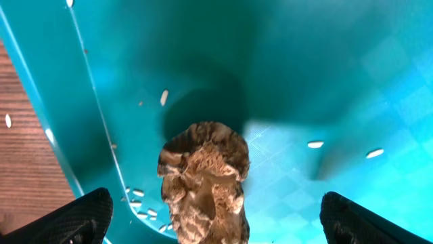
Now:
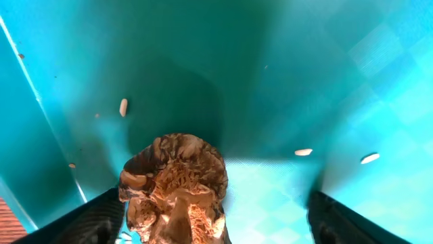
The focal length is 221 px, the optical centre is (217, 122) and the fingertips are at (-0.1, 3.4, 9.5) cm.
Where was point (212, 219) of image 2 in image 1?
[233, 197]
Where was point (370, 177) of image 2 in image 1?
[373, 169]
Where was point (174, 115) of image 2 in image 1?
[206, 104]
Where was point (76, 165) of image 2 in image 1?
[117, 145]
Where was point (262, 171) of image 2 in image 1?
[276, 145]
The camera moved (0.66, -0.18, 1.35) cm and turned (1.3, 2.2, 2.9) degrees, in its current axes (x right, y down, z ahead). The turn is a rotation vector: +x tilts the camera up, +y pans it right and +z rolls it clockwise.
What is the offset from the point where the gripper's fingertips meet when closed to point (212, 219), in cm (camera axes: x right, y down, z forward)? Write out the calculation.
In image 1: (233, 197)
Lens distortion: small
Corrected for the turn = (233, 197) rotated by (-1.3, -2.2, -2.9) degrees = (229, 202)
Parallax in x = 229 − 212 = 17 px
Pixels from centre = 229 − 217 = 12 px
Depth = (focal length × move right − pixels from centre × move ahead) / parallax = (221 × 0.66 − 12 × 1.35) / 17 = (145.86 − 16.2) / 17 = 129.66 / 17 = 7.6 cm
Right of the camera = (x − centre x) × depth / focal length = (212 − 217) × 7.6 / 221 = -0.2 cm
Down from the camera = (y − centre y) × depth / focal length = (219 − 122) × 7.6 / 221 = 3.3 cm
Offset = (right, down, depth) − fingertips = (-0.2, 3.3, 7.6) − (-0.1, 3.4, 9.5) = (-0.1, -0.1, -1.9) cm
If I closed now, would that point be between the fingertips? yes
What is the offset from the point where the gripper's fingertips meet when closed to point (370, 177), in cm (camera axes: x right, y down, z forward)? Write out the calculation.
In image 1: (373, 169)
Lens distortion: small, but there's too little parallax to triangulate reliably
Depth by eye ≈ 8.9 cm
Right of the camera = (x − centre x) × depth / focal length = (370 − 217) × 8.9 / 221 = 6.2 cm
Down from the camera = (y − centre y) × depth / focal length = (177 − 122) × 8.9 / 221 = 2.2 cm
Offset = (right, down, depth) − fingertips = (6.2, 2.2, 8.9) − (-0.1, 3.4, 9.5) = (6.3, -1.2, -0.6) cm
If I closed now, would that point be between the fingertips? no
